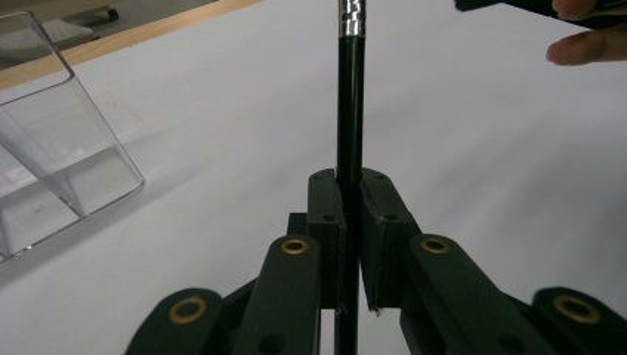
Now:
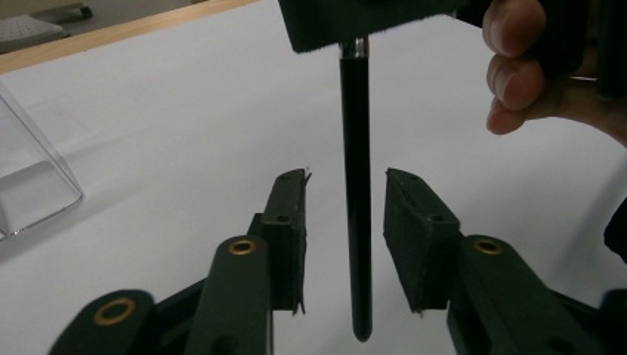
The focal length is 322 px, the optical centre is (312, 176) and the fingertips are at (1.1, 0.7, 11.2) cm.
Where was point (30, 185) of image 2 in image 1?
[97, 171]
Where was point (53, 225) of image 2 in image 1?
[121, 208]
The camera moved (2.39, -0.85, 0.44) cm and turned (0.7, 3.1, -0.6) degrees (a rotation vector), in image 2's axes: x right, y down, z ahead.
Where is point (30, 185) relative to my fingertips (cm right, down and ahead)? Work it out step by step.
Match in image 1: (97, 171)
Lens distortion: small
Without the rotation = (97, 171) rotated by (-0.7, -3.1, 0.6) degrees = (71, 172)
Parallax in x = 71 - 30 = 41 px
Pixels from centre = 71 - 312 = -241 px
Depth = (focal length * move right - pixels from centre * move ahead) / parallax = (322 * 2.39 - (-241) * 0.44) / 41 = (769.58 - (-106.04)) / 41 = 875.62 / 41 = 21.4 cm
Right of the camera: about -19.0 cm
Down from the camera: about 0.6 cm
From the fingertips = (right, down, depth) - fingertips = (-19.0, 0.6, 21.4) - (1.1, 0.7, 11.2) = (-20.1, -0.1, 10.2) cm
Is that point where the fingertips would close? no
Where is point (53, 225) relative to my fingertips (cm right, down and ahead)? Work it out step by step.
Match in image 1: (121, 208)
Lens distortion: small
Without the rotation = (121, 208) rotated by (-0.7, -3.1, 0.6) degrees = (96, 211)
Parallax in x = 96 - 53 = 43 px
Pixels from centre = 96 - 312 = -216 px
Depth = (focal length * move right - pixels from centre * move ahead) / parallax = (322 * 2.39 - (-216) * 0.44) / 43 = (769.58 - (-95.04)) / 43 = 864.62 / 43 = 20.1 cm
Right of the camera: about -16.4 cm
Down from the camera: about 3.1 cm
From the fingertips = (right, down, depth) - fingertips = (-16.4, 3.1, 20.1) - (1.1, 0.7, 11.2) = (-17.5, 2.4, 8.9) cm
Is that point where the fingertips would close? no
